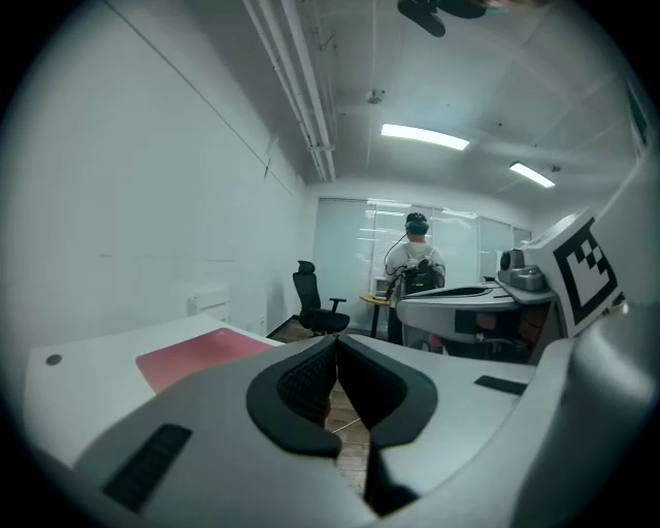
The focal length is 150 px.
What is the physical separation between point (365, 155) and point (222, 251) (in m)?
2.70

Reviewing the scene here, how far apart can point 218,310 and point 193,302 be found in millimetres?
219

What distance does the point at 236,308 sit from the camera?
4.076ft

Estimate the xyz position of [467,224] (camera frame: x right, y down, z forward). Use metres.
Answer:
(2.519, -0.708, 2.289)

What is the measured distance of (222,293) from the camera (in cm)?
100.8

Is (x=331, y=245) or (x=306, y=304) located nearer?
(x=306, y=304)

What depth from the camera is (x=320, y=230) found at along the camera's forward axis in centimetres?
261.5

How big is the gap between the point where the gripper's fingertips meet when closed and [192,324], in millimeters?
858

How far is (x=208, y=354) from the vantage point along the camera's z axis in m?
0.41

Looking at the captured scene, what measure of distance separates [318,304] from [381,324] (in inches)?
47.19

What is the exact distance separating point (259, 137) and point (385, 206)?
6.804 feet

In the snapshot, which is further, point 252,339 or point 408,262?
point 408,262

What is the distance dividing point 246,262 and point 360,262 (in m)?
1.75

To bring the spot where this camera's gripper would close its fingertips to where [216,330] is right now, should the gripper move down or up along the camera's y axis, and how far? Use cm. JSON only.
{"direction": "down", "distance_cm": 25.5}

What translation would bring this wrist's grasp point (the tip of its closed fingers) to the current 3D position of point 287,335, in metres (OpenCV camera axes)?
(-0.645, 1.007, 1.970)

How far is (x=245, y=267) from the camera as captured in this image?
1341 mm

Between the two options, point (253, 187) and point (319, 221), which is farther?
point (319, 221)

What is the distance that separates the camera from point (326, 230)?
2.60 metres

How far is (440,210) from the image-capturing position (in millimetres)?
2351

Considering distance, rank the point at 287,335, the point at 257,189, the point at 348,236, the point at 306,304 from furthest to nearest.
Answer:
the point at 348,236
the point at 287,335
the point at 306,304
the point at 257,189

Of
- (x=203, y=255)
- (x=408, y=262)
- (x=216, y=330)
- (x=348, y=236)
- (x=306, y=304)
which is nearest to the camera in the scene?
(x=216, y=330)

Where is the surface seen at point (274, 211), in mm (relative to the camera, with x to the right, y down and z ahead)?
(-667, -599, 1729)

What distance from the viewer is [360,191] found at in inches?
98.28

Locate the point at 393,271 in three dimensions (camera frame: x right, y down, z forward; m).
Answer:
(0.504, 0.075, 1.209)

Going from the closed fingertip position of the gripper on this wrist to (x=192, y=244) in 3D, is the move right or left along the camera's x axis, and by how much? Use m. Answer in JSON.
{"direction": "left", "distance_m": 0.870}

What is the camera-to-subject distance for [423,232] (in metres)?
1.17

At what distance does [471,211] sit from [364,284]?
249.2 cm
